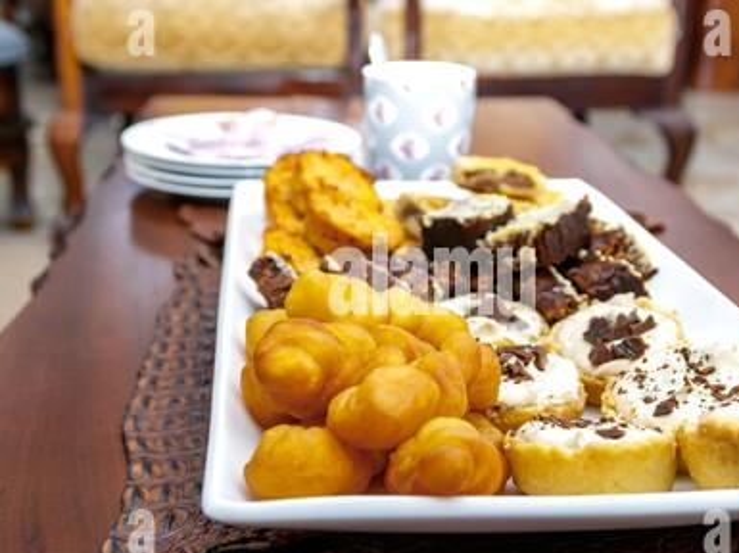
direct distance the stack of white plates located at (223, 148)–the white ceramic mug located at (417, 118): 151 mm
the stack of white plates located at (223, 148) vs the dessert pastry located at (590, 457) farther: The stack of white plates
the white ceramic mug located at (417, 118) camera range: 1199 mm
